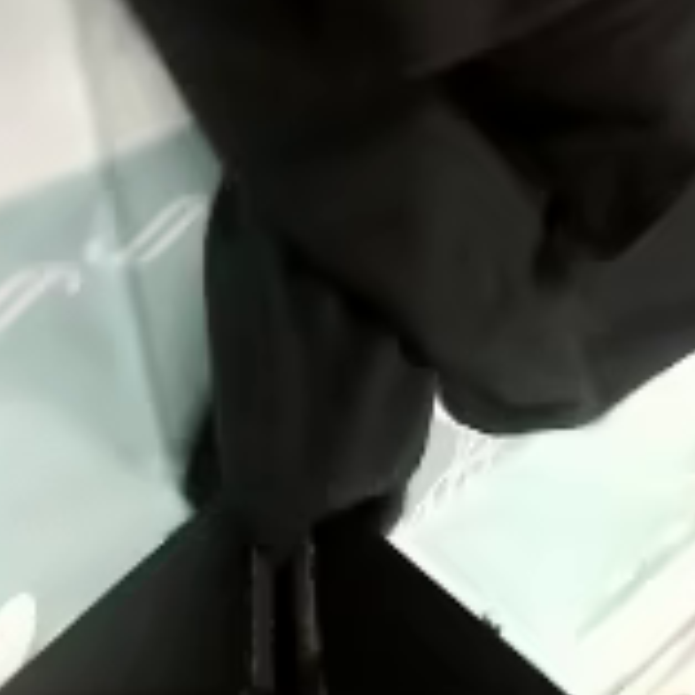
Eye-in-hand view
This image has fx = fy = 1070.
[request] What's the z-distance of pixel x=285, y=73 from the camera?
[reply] I'd estimate 22.8 cm.
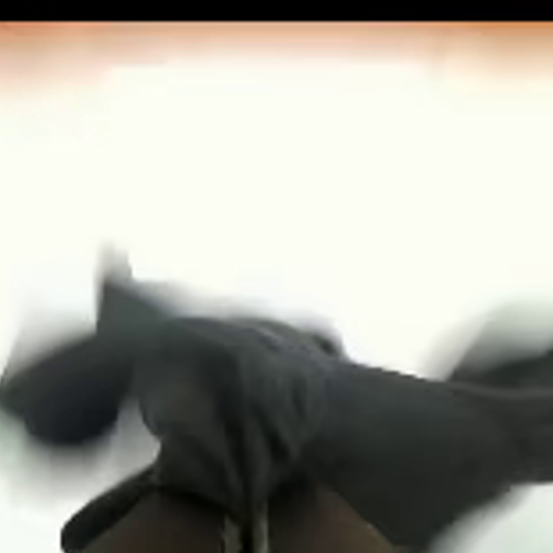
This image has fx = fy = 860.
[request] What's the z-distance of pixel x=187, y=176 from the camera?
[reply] I'd estimate 73.7 cm.
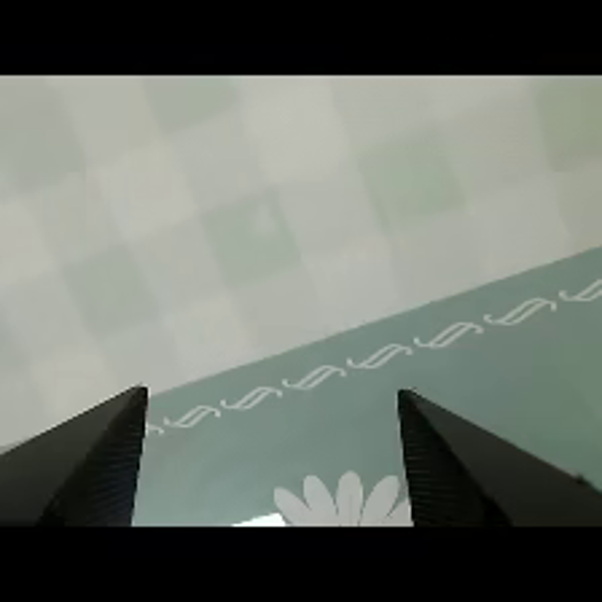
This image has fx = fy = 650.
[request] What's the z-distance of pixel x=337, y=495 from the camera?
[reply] I'd estimate 34.9 cm.
